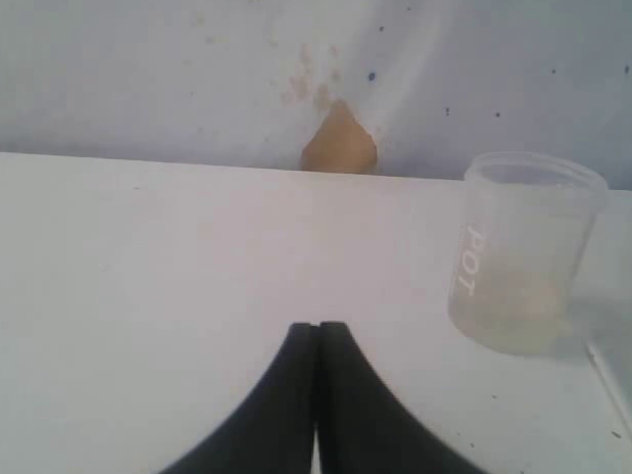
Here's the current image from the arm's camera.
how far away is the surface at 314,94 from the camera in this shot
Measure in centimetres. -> About 63.8 cm from the camera.
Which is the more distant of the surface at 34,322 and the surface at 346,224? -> It's the surface at 346,224.
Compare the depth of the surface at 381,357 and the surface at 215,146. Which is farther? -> The surface at 215,146 sits farther back.
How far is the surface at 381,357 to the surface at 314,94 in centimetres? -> Roughly 37.5 cm in a straight line.
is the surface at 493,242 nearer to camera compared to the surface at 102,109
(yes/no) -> Yes
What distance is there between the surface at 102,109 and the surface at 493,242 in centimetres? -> Close to 53.2 cm.
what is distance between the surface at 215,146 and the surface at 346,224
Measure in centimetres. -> My estimate is 24.4 cm.
